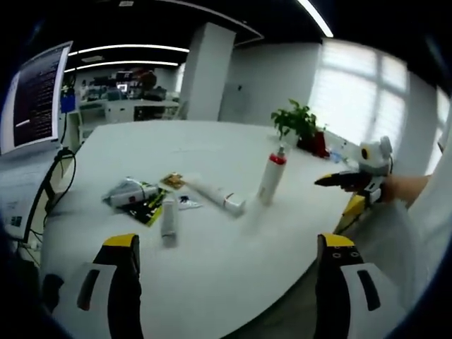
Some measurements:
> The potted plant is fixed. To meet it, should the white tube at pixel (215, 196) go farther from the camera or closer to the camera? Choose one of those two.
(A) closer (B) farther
B
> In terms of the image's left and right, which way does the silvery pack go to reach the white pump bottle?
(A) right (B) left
A
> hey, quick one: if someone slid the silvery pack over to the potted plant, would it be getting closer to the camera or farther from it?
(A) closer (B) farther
B
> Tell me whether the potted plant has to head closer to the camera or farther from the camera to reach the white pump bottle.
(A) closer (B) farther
A
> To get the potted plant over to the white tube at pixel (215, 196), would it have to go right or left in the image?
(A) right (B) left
B
